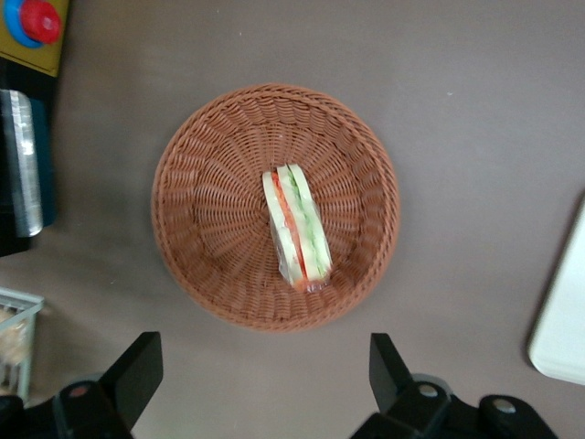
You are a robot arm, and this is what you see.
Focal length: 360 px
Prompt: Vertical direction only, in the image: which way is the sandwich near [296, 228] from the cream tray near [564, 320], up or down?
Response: up

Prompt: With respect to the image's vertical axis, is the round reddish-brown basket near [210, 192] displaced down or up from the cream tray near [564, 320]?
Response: up

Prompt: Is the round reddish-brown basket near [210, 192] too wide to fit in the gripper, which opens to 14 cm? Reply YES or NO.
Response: YES.

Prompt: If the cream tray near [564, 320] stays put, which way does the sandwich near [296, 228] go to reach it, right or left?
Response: right

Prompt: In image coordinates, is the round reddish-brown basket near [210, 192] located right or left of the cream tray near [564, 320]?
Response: left

